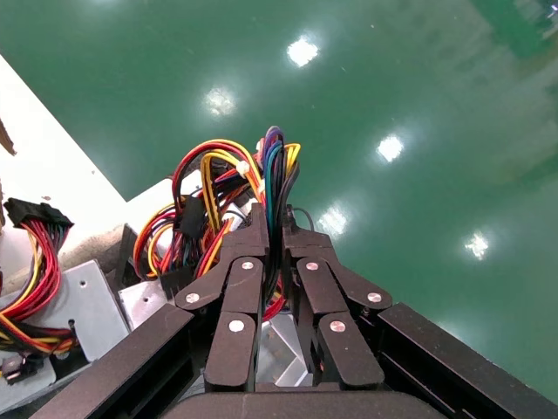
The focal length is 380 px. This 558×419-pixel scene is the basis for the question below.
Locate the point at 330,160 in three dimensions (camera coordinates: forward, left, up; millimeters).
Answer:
(1893, -249, 241)

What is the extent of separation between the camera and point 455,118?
8.524 ft

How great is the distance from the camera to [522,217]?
248.3 cm

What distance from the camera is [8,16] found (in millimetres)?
1346

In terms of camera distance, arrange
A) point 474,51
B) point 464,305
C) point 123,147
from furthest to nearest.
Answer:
1. point 474,51
2. point 464,305
3. point 123,147

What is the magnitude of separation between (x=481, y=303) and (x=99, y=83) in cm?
204.8

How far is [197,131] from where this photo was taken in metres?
1.587

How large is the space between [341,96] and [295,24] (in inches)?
19.88

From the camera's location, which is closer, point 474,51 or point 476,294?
point 476,294

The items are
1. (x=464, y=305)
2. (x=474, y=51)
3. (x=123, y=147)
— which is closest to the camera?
(x=123, y=147)

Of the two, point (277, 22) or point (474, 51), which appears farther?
point (474, 51)

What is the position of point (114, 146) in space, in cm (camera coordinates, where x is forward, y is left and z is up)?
(137.9, 61.7, 23.7)

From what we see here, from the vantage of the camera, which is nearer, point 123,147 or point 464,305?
point 123,147

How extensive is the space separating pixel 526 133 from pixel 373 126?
60.51 inches

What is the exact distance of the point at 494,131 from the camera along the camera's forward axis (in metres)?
2.764

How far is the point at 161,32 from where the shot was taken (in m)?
1.685

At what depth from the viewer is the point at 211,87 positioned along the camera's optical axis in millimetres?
1715

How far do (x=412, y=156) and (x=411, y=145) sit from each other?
8.0cm

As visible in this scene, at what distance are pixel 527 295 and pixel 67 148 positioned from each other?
2.403 m

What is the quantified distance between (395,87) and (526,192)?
1135 mm

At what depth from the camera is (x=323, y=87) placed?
6.856 ft

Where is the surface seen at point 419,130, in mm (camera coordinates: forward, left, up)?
(2355, -837, 473)

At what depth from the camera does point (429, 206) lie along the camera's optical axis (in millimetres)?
2113
